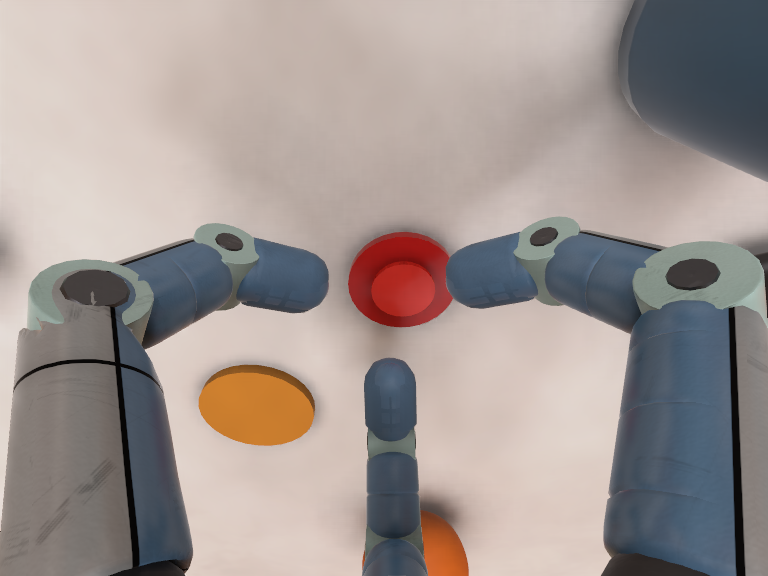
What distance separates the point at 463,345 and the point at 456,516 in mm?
157

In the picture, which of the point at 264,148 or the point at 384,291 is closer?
the point at 264,148

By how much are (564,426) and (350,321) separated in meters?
0.133

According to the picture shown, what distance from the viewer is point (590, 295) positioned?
8.2cm

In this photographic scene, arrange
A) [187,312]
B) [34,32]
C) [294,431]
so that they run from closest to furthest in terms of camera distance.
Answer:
[187,312]
[34,32]
[294,431]

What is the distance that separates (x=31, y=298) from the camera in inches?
2.47

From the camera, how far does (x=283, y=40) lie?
113 mm

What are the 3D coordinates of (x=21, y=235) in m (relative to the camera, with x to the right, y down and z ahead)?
(-0.133, -0.019, 0.147)

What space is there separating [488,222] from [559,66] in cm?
5.2

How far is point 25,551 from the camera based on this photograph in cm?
4.3

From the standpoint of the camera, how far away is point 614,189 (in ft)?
0.454

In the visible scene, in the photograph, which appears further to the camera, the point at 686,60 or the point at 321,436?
the point at 321,436

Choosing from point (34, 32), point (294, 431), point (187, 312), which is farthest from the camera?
point (294, 431)

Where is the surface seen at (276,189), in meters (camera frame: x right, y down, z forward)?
(-0.037, -0.034, 0.138)

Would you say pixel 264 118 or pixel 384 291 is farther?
pixel 384 291

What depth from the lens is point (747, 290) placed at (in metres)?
0.060

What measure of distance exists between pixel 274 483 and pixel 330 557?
0.108m

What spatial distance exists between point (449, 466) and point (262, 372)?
0.415 feet

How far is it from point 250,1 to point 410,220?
79 mm

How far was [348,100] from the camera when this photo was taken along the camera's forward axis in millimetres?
122

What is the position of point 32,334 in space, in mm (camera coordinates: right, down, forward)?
(-54, 7, 62)

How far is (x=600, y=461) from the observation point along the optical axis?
0.233 metres

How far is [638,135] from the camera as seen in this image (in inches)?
5.04
